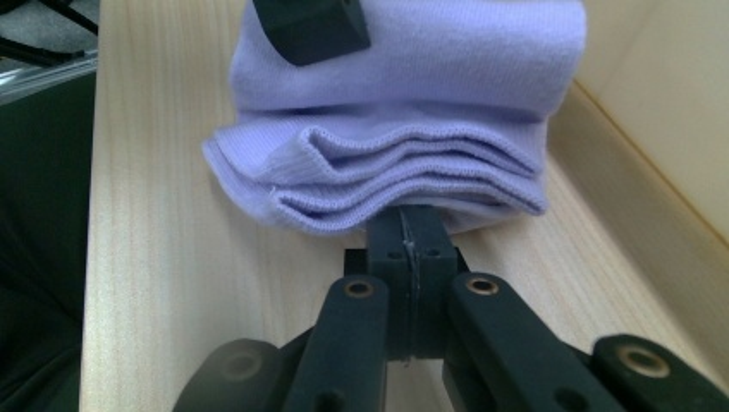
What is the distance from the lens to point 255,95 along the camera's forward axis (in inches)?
3.81

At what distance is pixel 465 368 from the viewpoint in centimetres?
6.5

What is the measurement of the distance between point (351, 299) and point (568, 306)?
0.07 m

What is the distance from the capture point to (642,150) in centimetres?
12.1

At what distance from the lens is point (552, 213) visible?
0.12 metres

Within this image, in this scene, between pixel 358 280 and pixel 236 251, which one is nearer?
pixel 358 280

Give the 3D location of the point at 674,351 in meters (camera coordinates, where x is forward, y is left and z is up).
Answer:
(0.097, -0.081, -0.038)

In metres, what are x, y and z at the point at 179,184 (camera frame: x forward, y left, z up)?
(0.132, 0.065, 0.007)

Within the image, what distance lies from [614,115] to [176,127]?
15.9cm

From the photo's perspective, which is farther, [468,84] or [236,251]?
[236,251]

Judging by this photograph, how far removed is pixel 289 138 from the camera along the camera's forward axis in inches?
3.68

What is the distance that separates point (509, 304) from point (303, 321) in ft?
0.21

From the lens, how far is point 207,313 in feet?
0.36

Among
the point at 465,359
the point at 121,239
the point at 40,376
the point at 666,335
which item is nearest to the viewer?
the point at 465,359

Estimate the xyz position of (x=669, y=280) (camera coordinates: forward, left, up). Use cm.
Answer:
(10.5, -8.7, -2.1)

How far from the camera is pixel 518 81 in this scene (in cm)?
8.4

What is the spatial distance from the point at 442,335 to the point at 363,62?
6.3 cm

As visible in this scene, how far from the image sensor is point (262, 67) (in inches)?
3.64

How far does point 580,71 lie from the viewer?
13.4 centimetres

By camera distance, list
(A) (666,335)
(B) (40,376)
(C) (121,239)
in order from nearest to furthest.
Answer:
(A) (666,335) → (C) (121,239) → (B) (40,376)

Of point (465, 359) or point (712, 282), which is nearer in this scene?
point (465, 359)

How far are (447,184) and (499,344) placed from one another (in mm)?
41

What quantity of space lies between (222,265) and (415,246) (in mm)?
71
